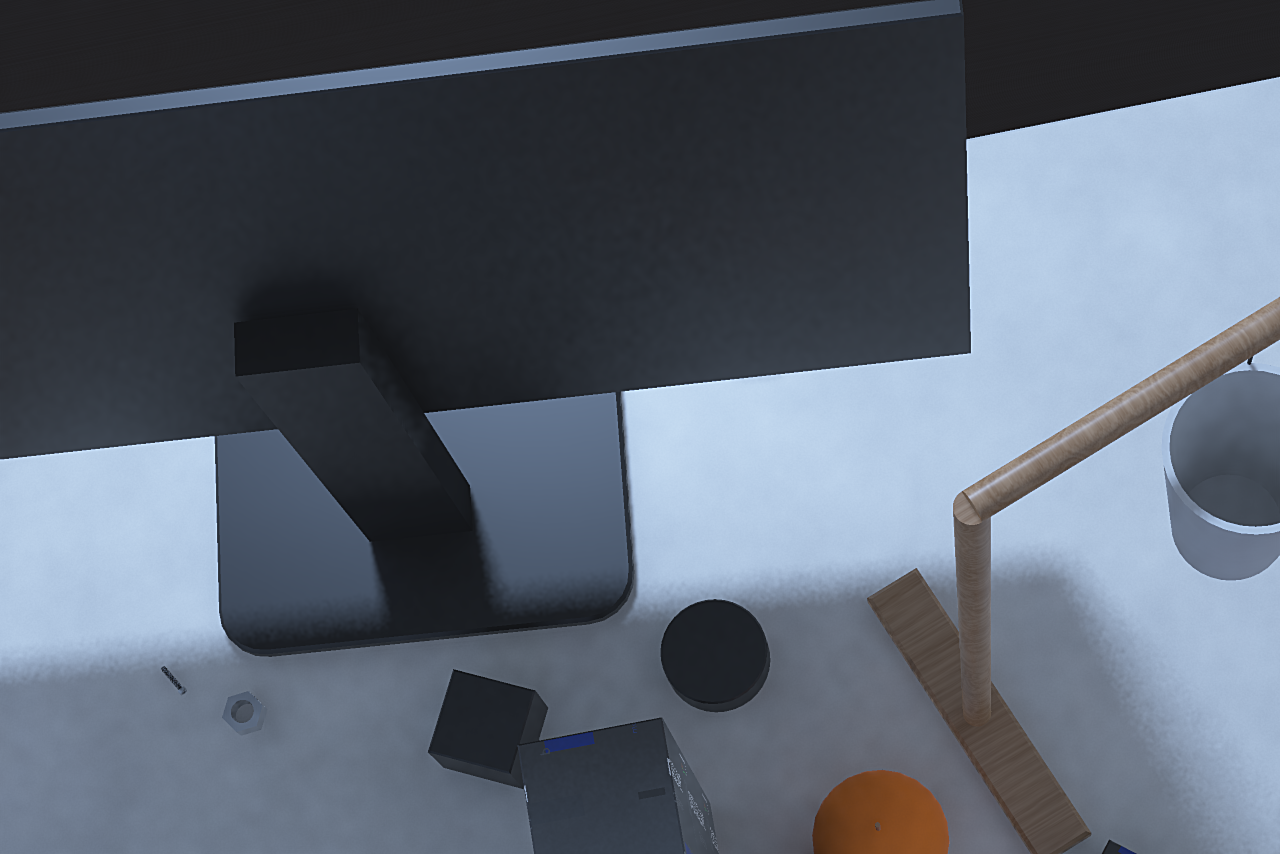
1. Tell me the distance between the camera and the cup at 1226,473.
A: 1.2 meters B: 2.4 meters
A: 1.2 meters
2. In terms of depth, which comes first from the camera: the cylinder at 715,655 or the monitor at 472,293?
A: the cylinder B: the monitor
B: the monitor
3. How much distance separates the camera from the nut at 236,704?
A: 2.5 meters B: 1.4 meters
B: 1.4 meters
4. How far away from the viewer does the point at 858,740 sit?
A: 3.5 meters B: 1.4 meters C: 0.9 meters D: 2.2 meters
B: 1.4 meters
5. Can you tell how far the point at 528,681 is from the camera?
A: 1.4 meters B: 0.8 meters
A: 1.4 meters
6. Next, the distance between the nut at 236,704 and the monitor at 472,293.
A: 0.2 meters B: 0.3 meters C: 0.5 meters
B: 0.3 meters
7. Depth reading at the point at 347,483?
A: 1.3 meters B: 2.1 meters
A: 1.3 meters
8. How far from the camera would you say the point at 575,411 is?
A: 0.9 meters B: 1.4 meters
B: 1.4 meters
